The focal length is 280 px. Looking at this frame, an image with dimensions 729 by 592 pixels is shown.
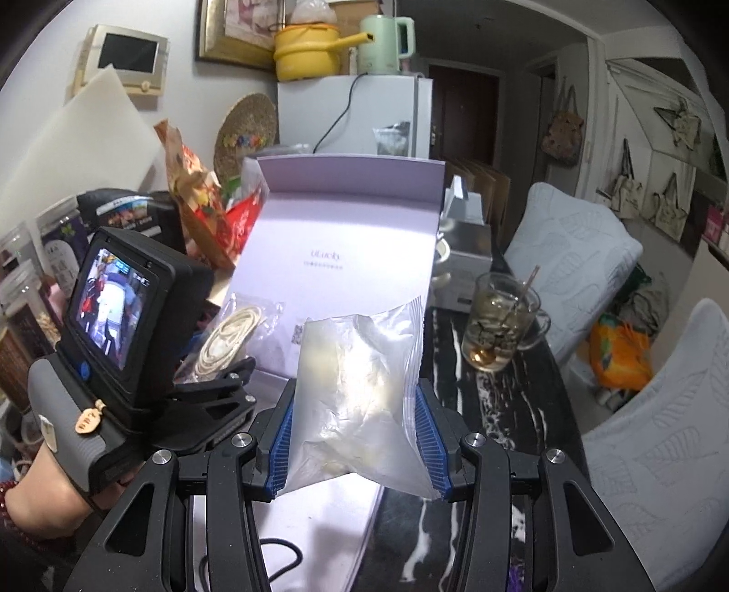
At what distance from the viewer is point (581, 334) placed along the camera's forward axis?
424 millimetres

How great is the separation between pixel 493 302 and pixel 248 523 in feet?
1.06

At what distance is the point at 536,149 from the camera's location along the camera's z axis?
207.1 cm

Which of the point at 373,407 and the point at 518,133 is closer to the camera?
the point at 373,407

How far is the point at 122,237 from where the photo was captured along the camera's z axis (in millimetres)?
98

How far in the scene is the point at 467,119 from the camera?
2725mm

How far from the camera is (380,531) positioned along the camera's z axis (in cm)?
19.2

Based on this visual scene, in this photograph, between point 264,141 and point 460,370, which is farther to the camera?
point 264,141

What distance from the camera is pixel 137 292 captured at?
0.296ft

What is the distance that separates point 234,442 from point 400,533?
0.687 ft

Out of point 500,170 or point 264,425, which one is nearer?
point 264,425

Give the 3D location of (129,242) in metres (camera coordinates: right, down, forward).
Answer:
(-0.107, -0.032, 0.096)

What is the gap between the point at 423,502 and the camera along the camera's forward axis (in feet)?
0.70

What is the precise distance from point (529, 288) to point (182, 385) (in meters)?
0.38

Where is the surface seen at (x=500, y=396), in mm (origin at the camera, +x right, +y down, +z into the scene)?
(177, 108, 309)

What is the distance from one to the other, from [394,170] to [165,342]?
267 mm

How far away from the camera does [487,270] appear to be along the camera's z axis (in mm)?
382
